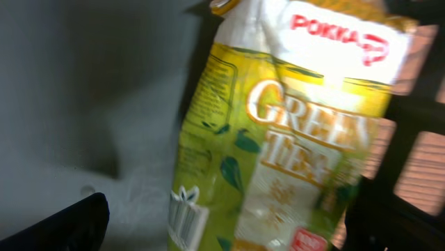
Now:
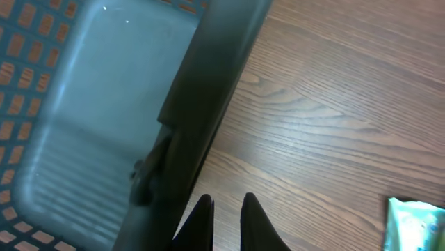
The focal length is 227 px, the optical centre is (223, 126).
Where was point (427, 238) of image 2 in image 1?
out of view
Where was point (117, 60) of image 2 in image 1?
out of view
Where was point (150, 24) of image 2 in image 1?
out of view
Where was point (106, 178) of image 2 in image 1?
out of view
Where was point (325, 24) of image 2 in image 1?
out of view
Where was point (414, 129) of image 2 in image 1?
out of view
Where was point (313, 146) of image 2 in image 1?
out of view
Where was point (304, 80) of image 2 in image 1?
out of view
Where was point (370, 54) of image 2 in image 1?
out of view
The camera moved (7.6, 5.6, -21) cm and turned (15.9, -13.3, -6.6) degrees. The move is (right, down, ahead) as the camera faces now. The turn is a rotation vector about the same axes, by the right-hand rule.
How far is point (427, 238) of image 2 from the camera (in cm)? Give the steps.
Same point in image 1: out of view, so can't triangulate
Depth ~ 28.6 cm
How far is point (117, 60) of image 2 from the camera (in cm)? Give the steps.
Same point in image 1: out of view, so can't triangulate
Depth ~ 32.0 cm
